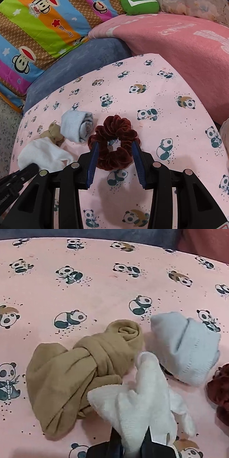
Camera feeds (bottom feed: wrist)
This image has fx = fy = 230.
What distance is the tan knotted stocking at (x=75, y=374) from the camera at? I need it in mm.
148
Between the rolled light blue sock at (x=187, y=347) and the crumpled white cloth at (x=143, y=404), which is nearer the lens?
crumpled white cloth
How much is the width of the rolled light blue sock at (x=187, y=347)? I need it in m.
0.061
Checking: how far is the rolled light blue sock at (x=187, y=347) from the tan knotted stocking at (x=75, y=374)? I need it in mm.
91
